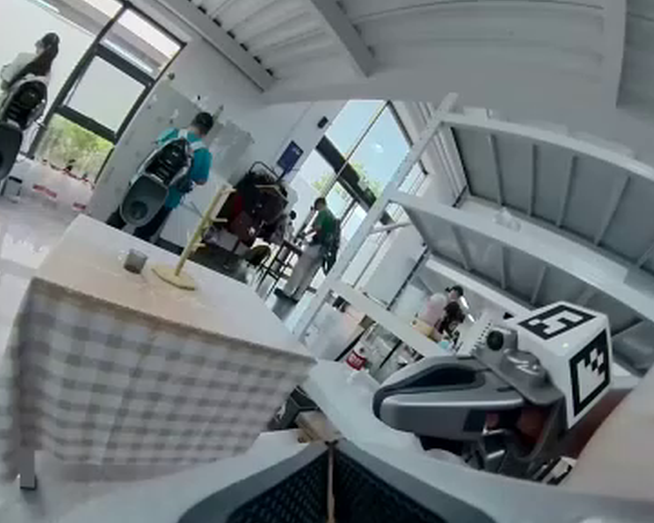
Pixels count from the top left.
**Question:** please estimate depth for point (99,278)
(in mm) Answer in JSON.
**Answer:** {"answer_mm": 531}

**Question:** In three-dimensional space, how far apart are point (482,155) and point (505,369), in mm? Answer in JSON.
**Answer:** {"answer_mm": 1263}

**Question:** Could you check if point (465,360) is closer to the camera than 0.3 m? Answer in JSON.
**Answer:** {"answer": true}

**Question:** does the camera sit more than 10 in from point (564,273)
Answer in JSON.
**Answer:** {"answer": true}

